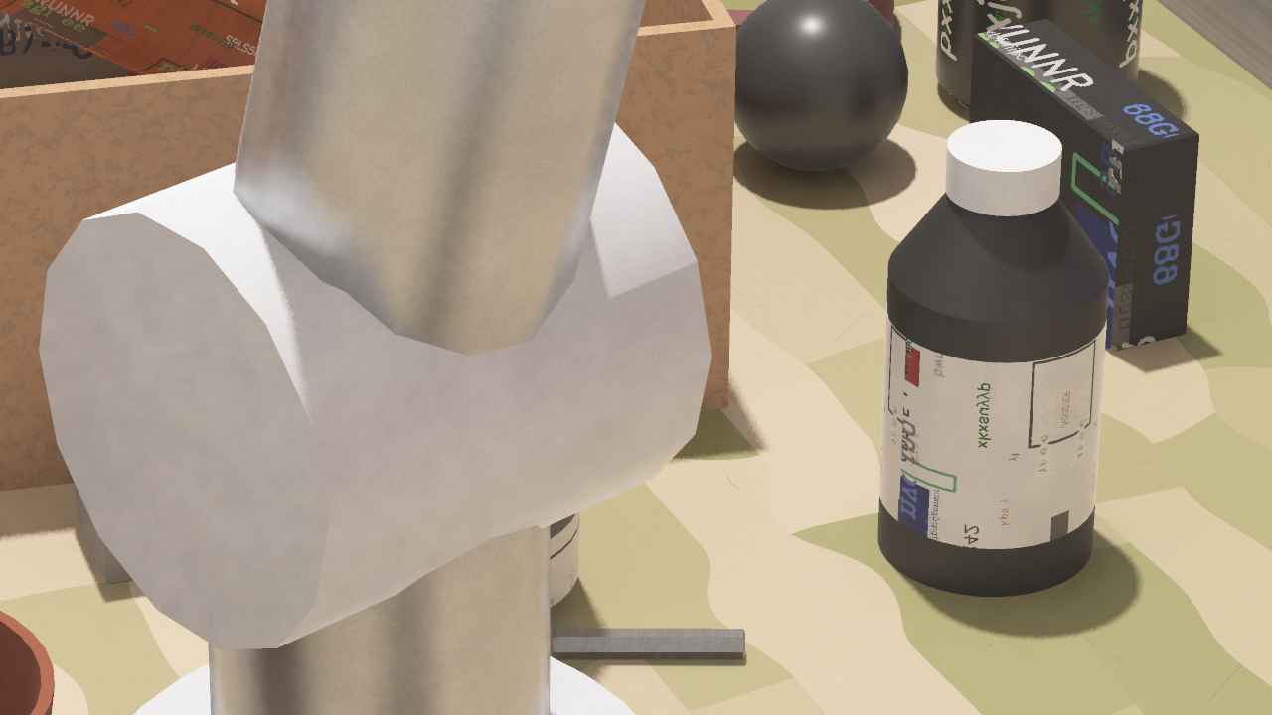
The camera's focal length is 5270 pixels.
The distance from the camera to the box at column 1103, row 167 comes out to 1.51 m.
Straight-line distance, the surface at column 597, row 641 to the box at column 1103, row 167: 0.23 m.
The z-distance from the camera to the ball at column 818, row 81 is 1.59 m.
The bottle at column 993, row 375 has a depth from the camera of 1.38 m.
The surface at column 198, row 570 has a depth from the camera of 1.19 m.
The surface at column 597, row 641 sits 1.38 m from the camera.
The direct distance between the bottle at column 993, row 375 and the ball at column 818, row 81 works out to 0.23 m.
The nearer to the camera, of the surface at column 222, row 490 and the surface at column 993, row 440, is the surface at column 222, row 490.
